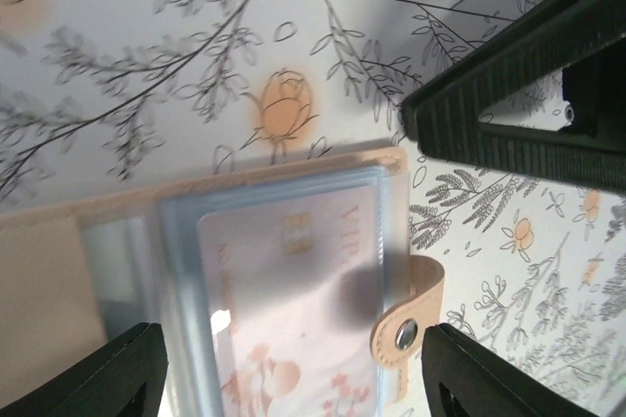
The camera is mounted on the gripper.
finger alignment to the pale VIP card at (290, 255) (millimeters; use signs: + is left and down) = [1, -14]
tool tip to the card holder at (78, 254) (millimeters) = 56
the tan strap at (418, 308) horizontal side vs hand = right
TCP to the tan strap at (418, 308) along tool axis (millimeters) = 19
